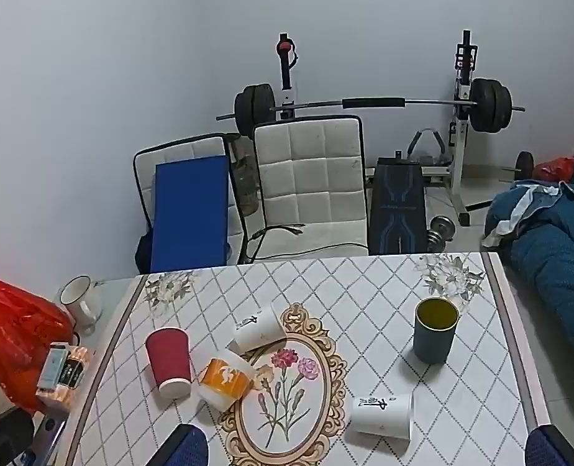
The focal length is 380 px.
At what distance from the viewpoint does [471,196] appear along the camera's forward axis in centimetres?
232.5

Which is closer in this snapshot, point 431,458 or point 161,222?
point 431,458

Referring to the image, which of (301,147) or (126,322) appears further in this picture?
(301,147)

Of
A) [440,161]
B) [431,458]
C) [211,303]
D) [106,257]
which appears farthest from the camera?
[440,161]

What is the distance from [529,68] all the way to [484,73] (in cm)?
31.2

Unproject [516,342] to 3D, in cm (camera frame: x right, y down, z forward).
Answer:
(42.3, 19.0, 59.6)

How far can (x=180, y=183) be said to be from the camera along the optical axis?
141.1cm

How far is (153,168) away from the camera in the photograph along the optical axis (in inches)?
57.93

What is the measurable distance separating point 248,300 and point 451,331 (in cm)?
43.4

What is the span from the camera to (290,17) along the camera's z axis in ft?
6.619

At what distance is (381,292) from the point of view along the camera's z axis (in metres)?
0.761

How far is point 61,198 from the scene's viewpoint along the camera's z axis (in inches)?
41.62

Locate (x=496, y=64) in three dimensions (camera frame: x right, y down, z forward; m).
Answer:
(1.208, -1.129, 1.981)

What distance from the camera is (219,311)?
2.633 feet

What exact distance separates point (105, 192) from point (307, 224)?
31.48 inches

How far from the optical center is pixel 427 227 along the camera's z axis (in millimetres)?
1950

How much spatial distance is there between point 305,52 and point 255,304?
1.833 metres

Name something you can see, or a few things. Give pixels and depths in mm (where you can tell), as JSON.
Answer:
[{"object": "orange-and-white cup", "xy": [227, 384], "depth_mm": 577}, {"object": "white mug", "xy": [81, 297], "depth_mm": 804}, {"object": "red ribbed paper cup", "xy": [171, 371], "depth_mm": 620}, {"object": "white cup", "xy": [382, 415], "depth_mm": 484}, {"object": "dark blue-grey cup", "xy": [435, 329], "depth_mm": 538}, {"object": "red bag", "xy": [6, 331]}]
